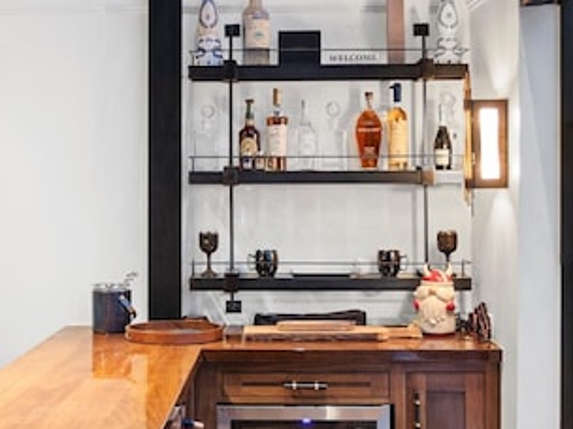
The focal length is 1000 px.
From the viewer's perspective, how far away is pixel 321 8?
4288 millimetres

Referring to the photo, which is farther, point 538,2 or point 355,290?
point 355,290

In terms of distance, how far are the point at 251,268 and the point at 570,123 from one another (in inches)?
58.3

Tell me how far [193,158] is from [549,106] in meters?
1.54

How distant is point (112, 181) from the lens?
14.1 ft

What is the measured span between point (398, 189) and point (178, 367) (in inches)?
62.4

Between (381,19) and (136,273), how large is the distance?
1501 mm

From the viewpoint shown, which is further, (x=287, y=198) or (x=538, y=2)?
(x=287, y=198)

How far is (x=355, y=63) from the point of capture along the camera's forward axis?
13.8 feet

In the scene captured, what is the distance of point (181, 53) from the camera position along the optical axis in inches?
167

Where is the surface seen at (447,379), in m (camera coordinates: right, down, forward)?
(0.57, 0.59, 3.54)

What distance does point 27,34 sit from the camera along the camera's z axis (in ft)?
14.2

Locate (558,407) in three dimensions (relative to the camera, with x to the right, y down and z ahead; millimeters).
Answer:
(912, 649, 3366)

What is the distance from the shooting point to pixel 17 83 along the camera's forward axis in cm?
431

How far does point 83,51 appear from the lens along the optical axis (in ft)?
14.2

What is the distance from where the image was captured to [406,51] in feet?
13.9

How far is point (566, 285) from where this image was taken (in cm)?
338

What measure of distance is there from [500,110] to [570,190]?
40 cm

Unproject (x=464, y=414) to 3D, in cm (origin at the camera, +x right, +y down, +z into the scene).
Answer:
(63, 71, 355)

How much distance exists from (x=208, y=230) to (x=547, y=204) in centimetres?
148
